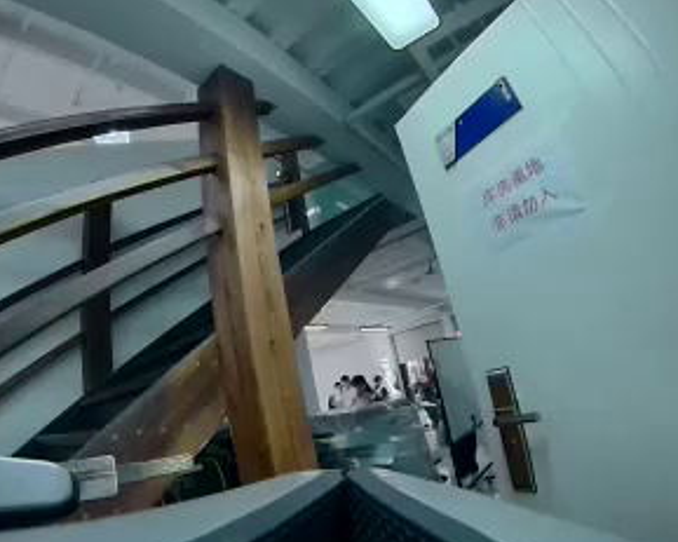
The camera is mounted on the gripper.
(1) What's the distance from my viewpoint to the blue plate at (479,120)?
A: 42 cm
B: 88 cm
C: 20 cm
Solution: B
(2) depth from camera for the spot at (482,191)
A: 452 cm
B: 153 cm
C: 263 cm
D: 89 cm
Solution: D
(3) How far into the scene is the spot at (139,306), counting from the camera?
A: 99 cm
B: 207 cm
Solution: B
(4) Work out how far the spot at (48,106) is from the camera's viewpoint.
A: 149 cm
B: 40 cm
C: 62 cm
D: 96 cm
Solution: A
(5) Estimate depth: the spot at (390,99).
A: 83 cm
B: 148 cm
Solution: B
